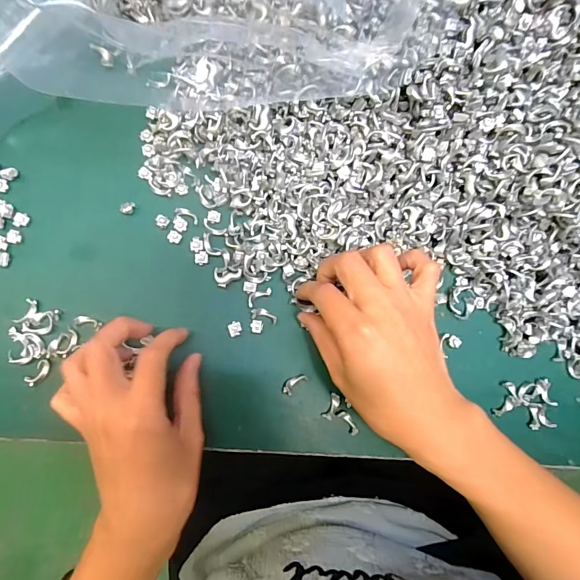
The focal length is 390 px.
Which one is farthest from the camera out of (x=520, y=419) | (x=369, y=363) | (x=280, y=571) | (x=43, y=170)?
(x=520, y=419)

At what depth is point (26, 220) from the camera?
0.265m

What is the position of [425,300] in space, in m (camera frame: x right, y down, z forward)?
(0.081, 0.007, 0.244)

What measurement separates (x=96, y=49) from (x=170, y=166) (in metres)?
0.099

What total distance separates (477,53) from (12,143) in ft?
1.073

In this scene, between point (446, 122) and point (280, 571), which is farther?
point (446, 122)

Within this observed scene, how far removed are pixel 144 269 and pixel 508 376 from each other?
0.287m

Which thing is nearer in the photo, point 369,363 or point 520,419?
point 369,363

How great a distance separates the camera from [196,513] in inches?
14.10

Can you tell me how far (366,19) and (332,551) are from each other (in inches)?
14.59

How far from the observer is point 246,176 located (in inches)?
11.37

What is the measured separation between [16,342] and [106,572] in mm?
156

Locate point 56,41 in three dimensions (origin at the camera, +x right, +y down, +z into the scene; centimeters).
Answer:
(-16.2, -17.1, 27.3)

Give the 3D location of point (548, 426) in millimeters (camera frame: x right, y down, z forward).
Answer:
(195, 105, 306)

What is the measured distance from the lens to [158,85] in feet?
0.973

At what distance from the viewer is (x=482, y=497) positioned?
0.779 feet

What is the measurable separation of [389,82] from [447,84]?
3.8cm

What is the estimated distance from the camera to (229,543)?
0.350 meters

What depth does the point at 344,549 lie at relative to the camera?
11.13 inches

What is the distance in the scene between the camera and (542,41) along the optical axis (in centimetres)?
30.0

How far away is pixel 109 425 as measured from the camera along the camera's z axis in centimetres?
20.3

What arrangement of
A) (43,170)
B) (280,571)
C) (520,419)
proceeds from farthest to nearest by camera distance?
1. (520,419)
2. (43,170)
3. (280,571)

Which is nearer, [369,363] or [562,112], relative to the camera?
[369,363]
